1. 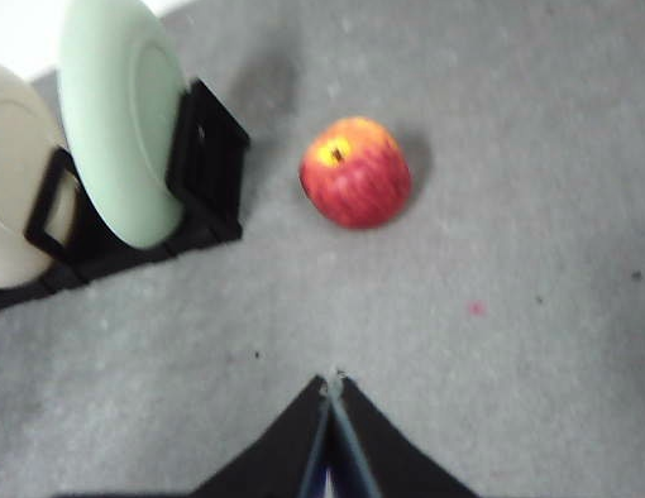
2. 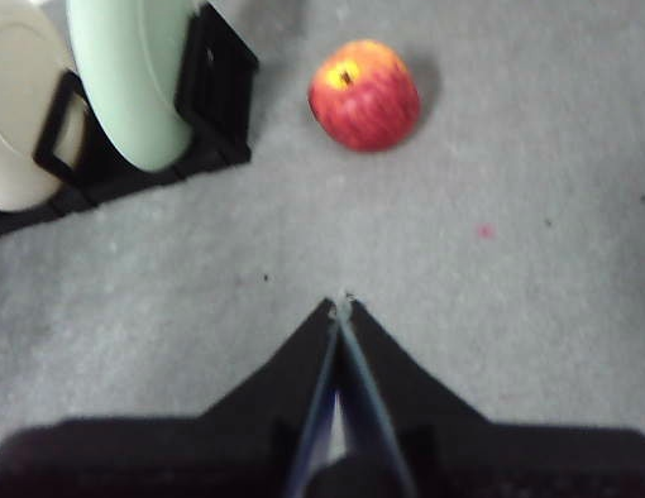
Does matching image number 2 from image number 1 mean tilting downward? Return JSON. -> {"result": "yes"}
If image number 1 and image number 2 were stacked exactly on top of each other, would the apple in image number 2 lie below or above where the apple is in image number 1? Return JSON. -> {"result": "above"}
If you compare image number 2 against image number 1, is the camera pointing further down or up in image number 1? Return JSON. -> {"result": "up"}
